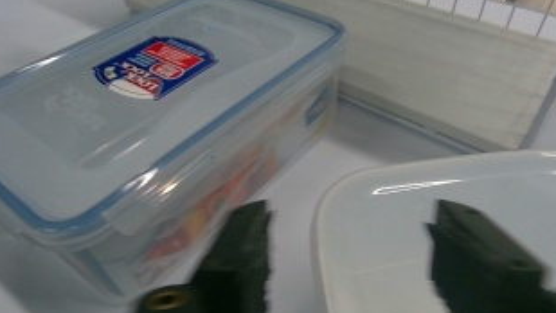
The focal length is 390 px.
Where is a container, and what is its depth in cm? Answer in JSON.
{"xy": [110, 146], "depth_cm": 16.8}
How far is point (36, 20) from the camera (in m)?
0.383
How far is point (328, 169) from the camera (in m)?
0.252
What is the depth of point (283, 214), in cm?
23.0
